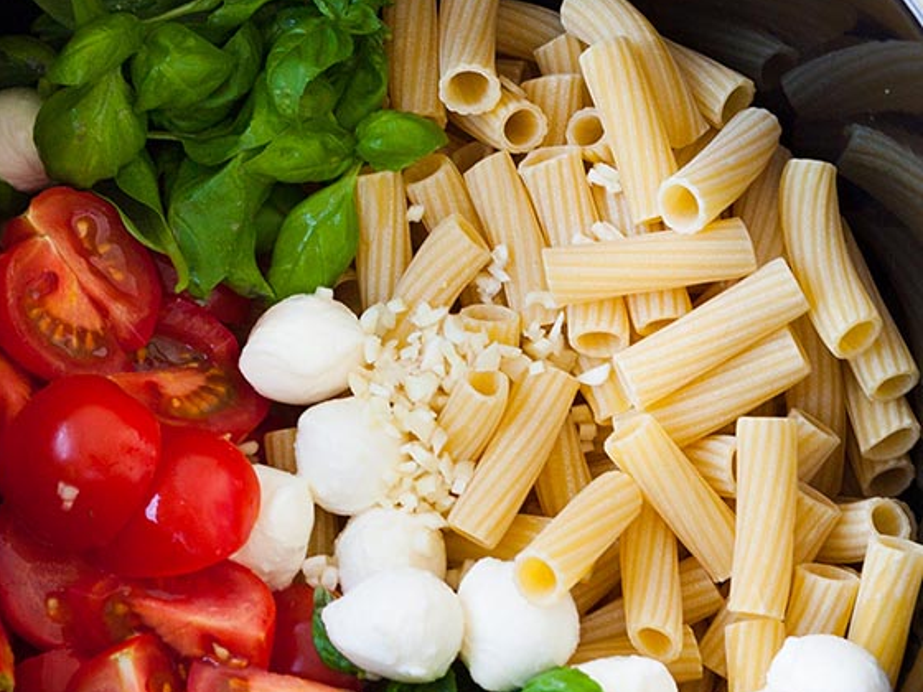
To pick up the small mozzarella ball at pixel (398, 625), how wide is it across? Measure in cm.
Close to 2.9 centimeters.
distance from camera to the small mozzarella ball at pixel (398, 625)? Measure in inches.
Close to 20.9 inches.
